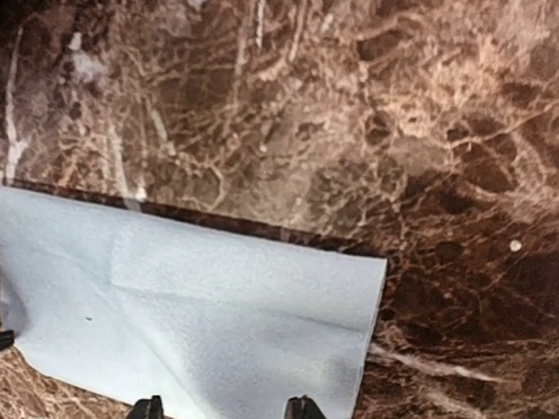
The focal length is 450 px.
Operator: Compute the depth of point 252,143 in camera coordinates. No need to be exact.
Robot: Roughly 0.11 m.
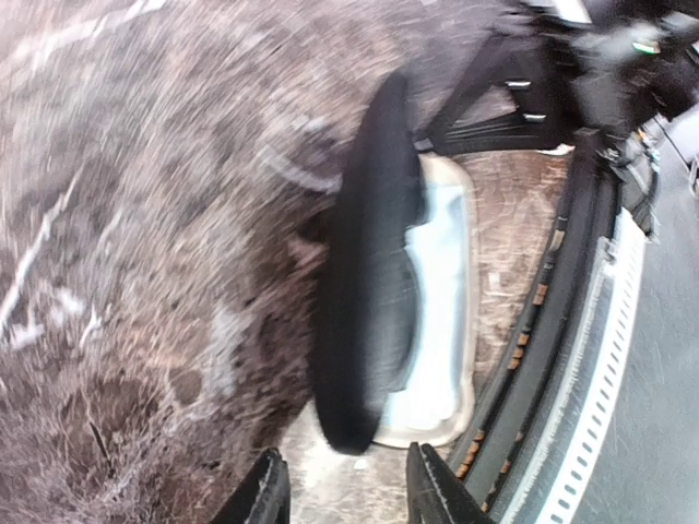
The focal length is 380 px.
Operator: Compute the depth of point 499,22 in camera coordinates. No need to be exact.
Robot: Roughly 0.17 m.
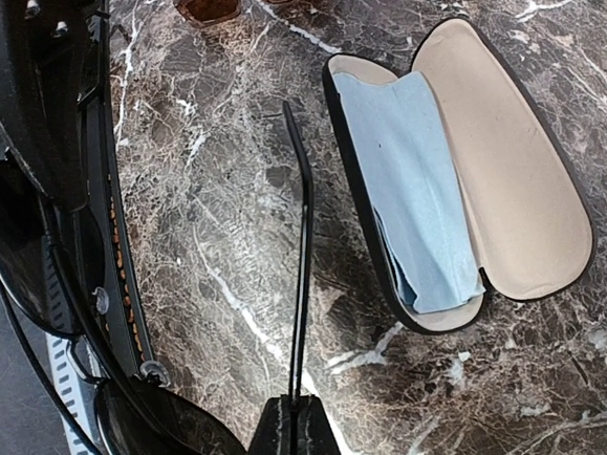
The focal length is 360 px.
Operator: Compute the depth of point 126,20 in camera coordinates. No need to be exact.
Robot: Roughly 0.40 m.
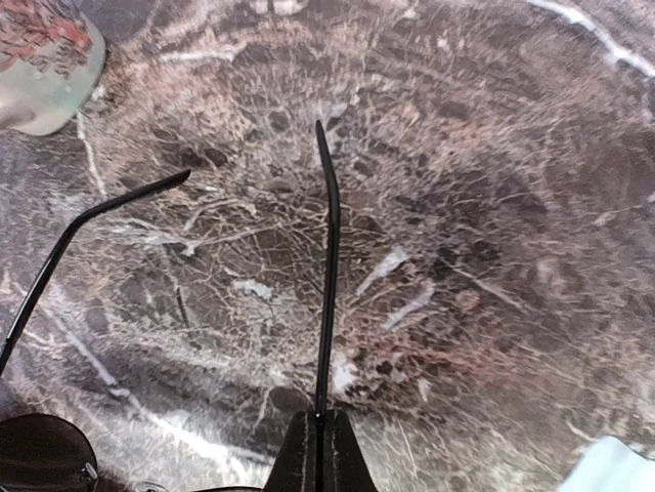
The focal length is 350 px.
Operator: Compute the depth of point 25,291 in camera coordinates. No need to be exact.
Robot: Roughly 0.15 m.
